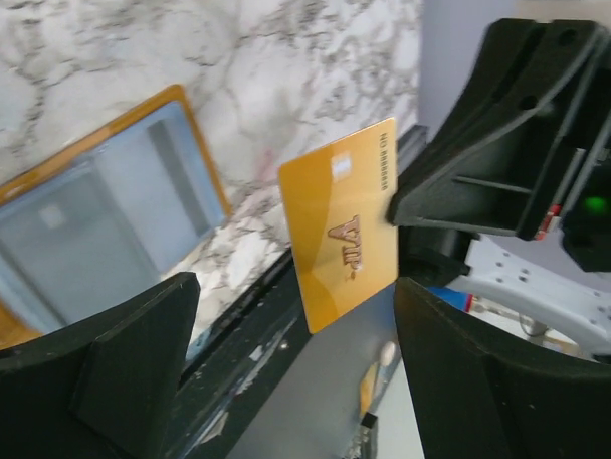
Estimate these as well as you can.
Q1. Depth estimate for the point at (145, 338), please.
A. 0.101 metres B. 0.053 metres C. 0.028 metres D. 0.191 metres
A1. A

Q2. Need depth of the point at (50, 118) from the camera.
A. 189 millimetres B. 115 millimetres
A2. A

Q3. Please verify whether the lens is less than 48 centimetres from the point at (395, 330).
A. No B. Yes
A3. A

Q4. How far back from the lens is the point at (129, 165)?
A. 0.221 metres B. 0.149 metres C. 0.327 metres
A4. A

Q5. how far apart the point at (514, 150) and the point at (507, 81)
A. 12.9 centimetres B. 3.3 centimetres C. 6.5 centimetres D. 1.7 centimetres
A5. B

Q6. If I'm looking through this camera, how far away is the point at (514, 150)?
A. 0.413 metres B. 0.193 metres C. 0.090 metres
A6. B

